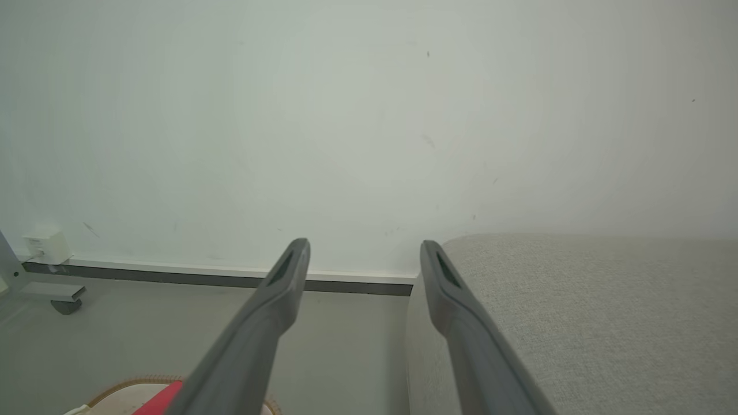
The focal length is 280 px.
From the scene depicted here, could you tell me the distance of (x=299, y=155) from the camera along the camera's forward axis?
0.63 metres

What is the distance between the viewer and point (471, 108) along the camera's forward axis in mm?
568

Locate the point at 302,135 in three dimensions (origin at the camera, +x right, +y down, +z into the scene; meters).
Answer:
(-0.141, -0.209, 0.613)

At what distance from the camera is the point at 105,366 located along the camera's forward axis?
0.59m

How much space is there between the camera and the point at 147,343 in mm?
651

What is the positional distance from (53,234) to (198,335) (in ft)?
1.77

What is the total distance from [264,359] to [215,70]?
668 millimetres

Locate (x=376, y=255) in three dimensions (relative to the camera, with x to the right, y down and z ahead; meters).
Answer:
(0.025, 0.066, 0.754)

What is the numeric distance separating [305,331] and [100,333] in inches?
19.99

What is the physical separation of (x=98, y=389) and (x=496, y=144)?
97.4 cm

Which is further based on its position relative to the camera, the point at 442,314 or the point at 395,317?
the point at 395,317

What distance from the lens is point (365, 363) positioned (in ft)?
2.05

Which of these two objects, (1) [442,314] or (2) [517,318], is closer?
(1) [442,314]

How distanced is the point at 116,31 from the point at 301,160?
44.3 cm

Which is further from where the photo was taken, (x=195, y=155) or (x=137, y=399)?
(x=195, y=155)

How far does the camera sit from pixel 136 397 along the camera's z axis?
1.389 feet

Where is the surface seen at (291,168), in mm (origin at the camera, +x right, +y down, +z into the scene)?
(-176, -144, 650)

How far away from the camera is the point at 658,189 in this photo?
2.038 feet

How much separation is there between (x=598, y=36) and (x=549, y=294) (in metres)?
0.53

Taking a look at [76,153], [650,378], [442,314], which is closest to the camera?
[442,314]

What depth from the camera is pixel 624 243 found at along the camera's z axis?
0.38 metres

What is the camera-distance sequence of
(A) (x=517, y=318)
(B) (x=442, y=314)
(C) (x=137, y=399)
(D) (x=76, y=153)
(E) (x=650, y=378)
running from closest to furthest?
(B) (x=442, y=314)
(E) (x=650, y=378)
(A) (x=517, y=318)
(C) (x=137, y=399)
(D) (x=76, y=153)

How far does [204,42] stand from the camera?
1.762 feet
